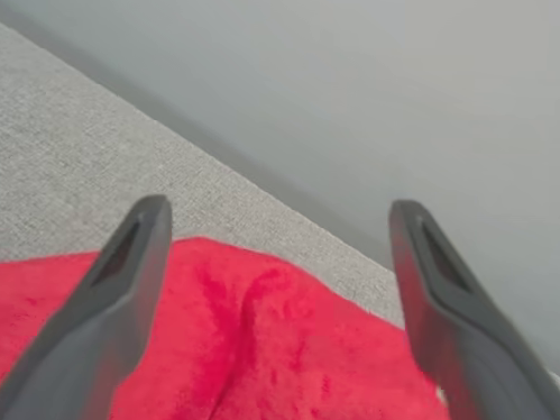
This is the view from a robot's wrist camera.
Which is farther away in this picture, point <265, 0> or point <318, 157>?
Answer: Point <318, 157>.
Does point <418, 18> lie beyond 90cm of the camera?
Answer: No.
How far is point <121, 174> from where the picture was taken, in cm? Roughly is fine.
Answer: ~25cm.
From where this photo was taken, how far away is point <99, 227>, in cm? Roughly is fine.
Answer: ~22cm.
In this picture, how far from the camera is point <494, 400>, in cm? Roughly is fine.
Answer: ~7cm.
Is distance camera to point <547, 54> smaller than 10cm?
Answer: No.
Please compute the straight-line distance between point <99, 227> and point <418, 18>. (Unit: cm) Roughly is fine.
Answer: ~24cm.
